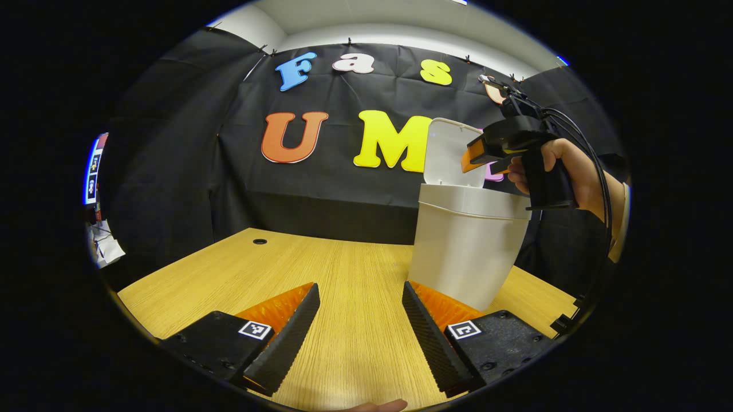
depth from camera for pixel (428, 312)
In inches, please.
Roughly 4 in from the viewpoint.
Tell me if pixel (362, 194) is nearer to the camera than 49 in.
yes
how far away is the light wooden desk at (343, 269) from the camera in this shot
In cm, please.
Somewhere near 45 cm.
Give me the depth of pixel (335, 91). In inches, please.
About 26 in from the camera.
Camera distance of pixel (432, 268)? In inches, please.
Around 11 in.
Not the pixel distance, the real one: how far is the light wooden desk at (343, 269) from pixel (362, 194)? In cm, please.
Straight line: 35 cm.
